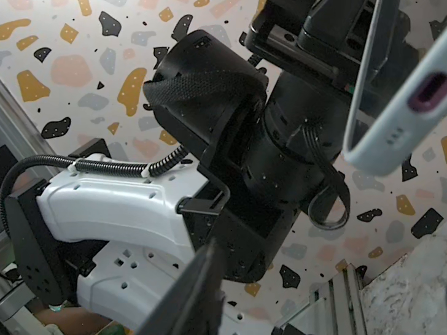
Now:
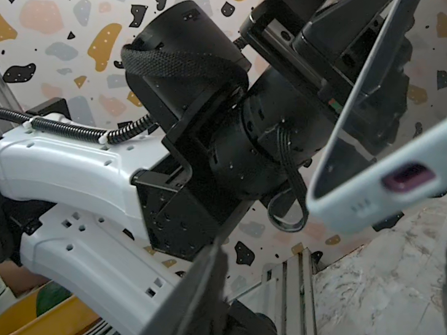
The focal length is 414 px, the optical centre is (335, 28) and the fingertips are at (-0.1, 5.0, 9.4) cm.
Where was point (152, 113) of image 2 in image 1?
[184, 143]
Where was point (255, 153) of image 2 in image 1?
[285, 158]
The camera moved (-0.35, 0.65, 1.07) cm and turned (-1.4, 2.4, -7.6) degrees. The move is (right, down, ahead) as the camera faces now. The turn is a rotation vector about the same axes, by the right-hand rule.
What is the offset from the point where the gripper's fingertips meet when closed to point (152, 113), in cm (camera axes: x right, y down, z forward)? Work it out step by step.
Match in image 1: (184, 143)
Lens distortion: small
Without the rotation = (184, 143) rotated by (1.4, -2.4, 7.6) degrees = (152, 112)
Parallax in y = 112 - 113 = -1 px, too small to triangulate
Depth ≈ 27.8 cm
Right of the camera ≈ -12.3 cm
Down from the camera ≈ 5.3 cm
Offset = (right, down, depth) - fingertips = (-12.3, 5.3, 27.8) - (-0.1, 5.0, 9.4) = (-12.2, 0.3, 18.4) cm
Between the fingers? no
